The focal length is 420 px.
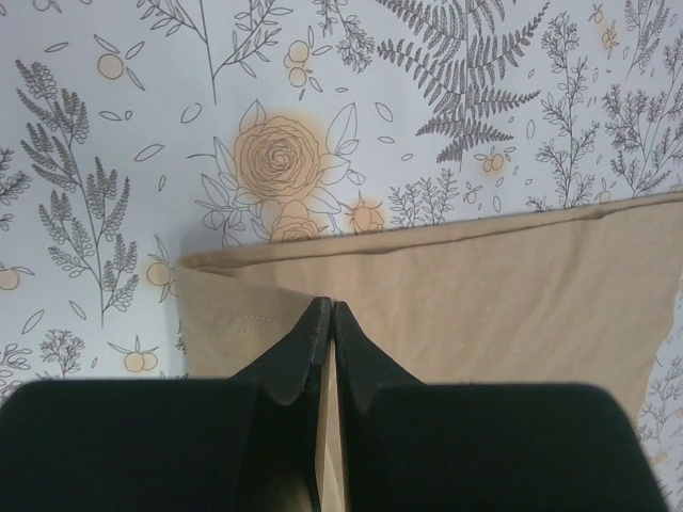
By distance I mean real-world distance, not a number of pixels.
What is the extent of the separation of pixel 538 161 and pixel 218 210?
7.26 inches

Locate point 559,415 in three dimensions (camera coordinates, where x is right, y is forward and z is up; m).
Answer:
(0.017, 0.032, -0.012)

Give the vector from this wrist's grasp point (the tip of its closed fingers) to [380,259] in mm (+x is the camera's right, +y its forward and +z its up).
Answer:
(27, 81, 18)

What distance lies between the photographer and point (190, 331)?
0.206m

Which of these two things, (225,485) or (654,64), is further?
(654,64)

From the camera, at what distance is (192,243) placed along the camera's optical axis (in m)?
0.196

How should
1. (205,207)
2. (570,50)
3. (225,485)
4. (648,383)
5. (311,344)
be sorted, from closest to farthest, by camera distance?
(225,485), (311,344), (205,207), (570,50), (648,383)

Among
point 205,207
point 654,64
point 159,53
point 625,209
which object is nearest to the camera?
point 159,53

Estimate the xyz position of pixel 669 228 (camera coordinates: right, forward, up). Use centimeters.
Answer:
(24.5, 30.1, 2.3)

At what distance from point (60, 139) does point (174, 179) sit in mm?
45

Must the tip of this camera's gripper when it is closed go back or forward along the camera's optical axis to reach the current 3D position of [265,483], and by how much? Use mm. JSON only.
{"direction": "back", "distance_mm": 109}

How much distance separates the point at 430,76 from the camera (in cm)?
20.7

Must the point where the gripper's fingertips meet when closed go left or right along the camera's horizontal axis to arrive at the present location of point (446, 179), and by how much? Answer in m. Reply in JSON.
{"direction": "right", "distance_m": 0.063}

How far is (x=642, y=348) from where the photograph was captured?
0.339 m

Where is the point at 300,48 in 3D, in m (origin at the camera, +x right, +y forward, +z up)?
(-0.014, 0.183, 0.093)

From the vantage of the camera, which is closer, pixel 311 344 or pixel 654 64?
pixel 311 344

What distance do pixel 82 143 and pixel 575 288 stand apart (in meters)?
0.304

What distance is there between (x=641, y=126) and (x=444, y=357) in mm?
193

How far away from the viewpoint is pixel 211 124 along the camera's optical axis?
0.596ft

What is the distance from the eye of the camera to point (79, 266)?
0.600ft

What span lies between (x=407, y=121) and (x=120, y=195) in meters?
0.139

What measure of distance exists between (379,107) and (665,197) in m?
0.230

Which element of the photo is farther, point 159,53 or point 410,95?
point 410,95

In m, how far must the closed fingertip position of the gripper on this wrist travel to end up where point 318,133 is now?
0.092

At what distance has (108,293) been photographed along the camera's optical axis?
19.0cm

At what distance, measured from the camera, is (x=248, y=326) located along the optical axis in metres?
0.199

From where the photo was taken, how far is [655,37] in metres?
0.243
